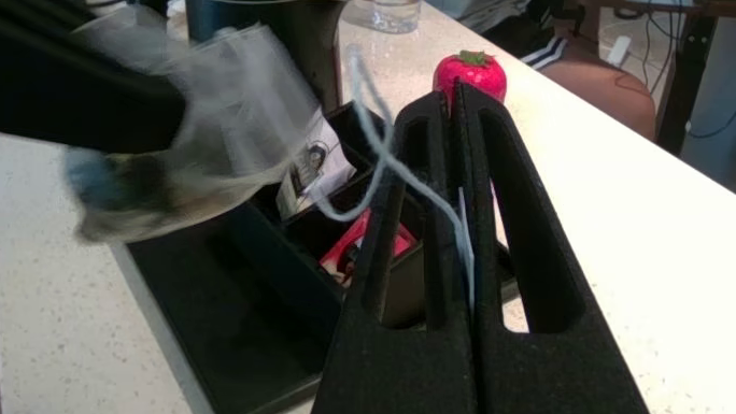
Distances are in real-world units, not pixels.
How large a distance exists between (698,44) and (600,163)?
951 mm

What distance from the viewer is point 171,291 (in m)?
0.51

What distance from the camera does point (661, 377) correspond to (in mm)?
451

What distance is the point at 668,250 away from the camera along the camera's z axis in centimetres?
55.0

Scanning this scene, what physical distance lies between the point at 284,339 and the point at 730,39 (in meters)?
1.62

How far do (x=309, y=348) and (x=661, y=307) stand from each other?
252mm

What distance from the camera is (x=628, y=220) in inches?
22.87

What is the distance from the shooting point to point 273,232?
0.47 meters

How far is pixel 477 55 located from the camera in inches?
27.40

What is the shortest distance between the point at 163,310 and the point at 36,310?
9.4 centimetres

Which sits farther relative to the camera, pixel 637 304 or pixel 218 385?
pixel 637 304

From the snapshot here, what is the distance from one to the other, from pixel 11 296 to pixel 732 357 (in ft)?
1.64

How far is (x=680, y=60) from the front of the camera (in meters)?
1.45

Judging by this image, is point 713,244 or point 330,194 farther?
point 713,244

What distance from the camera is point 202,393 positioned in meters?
0.44

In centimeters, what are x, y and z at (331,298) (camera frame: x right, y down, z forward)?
(-2.1, 5.4, 42.6)

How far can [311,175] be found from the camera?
50.3cm

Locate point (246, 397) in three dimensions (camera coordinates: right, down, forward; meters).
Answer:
(-0.073, 0.113, 0.435)

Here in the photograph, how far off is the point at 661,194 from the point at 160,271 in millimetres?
428

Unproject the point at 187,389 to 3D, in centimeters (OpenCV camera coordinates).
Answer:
(-11.1, 11.2, 44.7)
